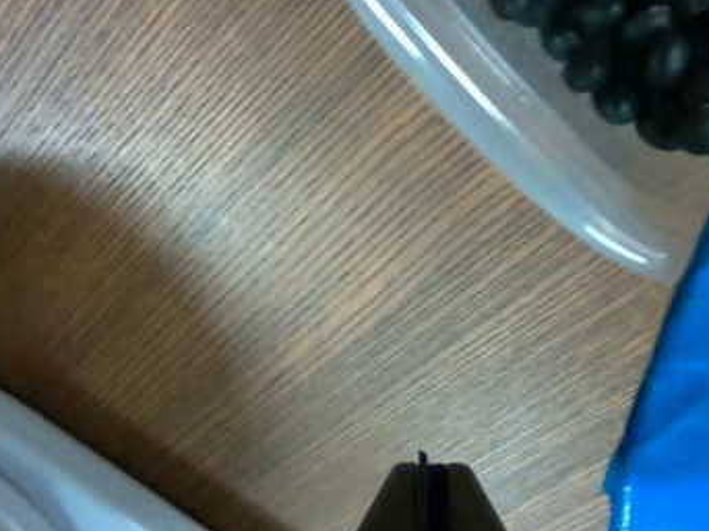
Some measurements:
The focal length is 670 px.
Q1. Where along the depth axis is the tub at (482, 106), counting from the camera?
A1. 91 millimetres

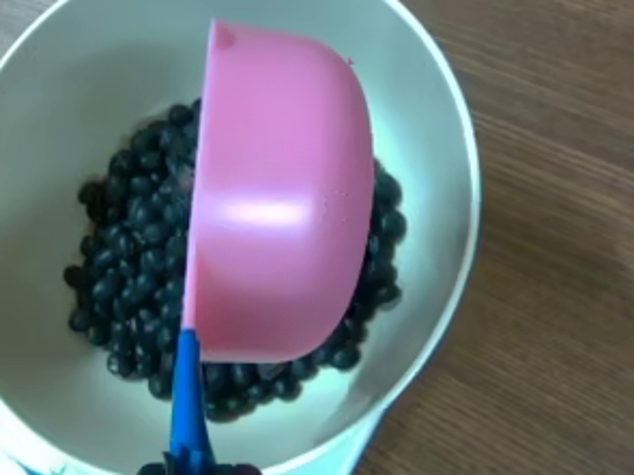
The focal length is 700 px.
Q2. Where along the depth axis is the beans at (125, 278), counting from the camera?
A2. 253 millimetres

